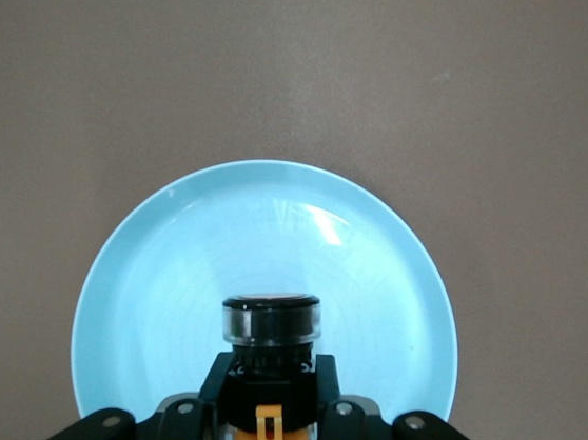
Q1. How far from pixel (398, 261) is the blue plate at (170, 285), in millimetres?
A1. 118 millimetres.

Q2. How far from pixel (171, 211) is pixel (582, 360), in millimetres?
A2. 223 millimetres.

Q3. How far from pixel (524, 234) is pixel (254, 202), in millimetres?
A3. 141 millimetres.

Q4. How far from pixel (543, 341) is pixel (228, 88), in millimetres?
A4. 213 millimetres.

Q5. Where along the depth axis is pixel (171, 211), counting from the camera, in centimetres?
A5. 21.0 centimetres.

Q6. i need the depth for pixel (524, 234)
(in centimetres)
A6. 20.9 centimetres.

